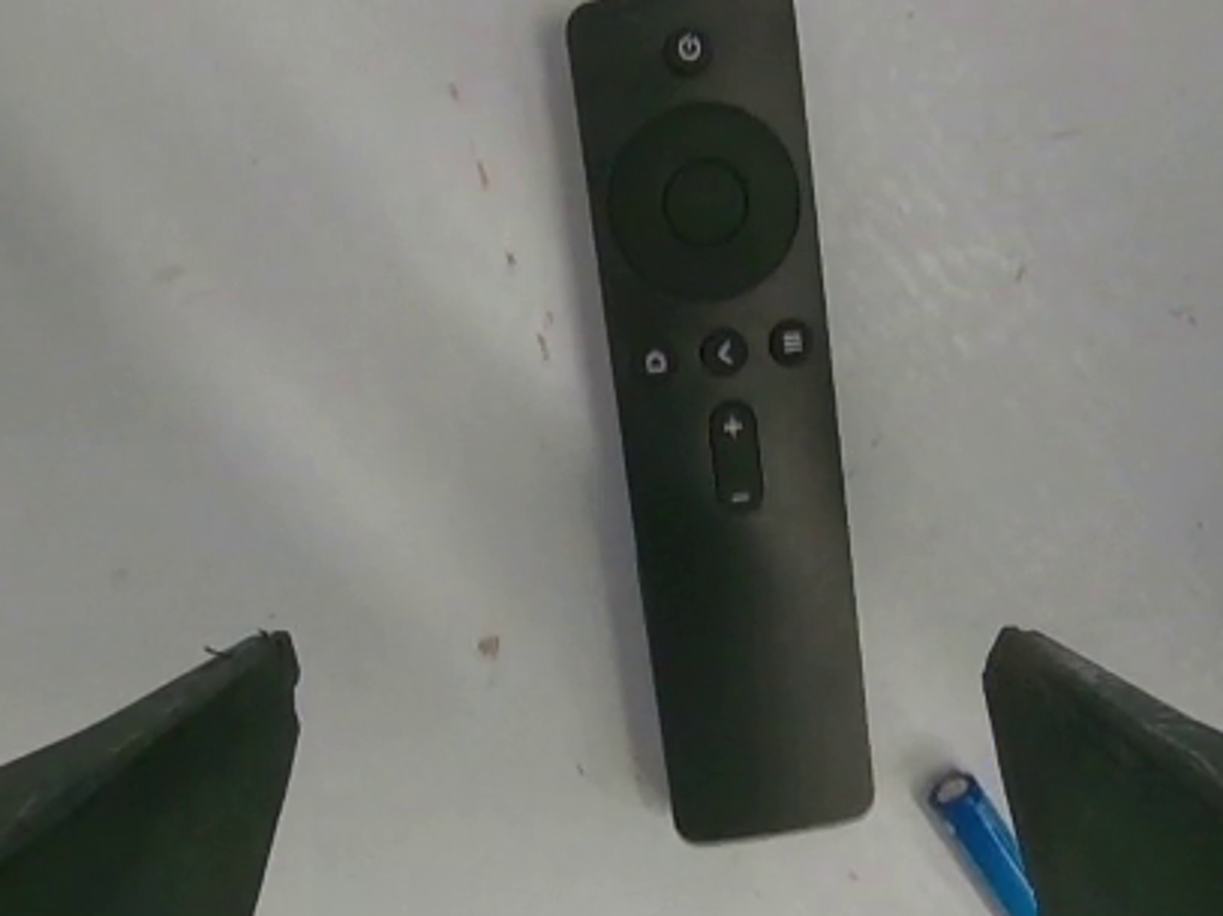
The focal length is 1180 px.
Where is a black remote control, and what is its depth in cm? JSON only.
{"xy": [686, 73], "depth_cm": 18.9}
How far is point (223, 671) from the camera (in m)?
0.128
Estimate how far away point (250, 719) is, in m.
0.129
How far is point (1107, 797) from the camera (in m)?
0.110
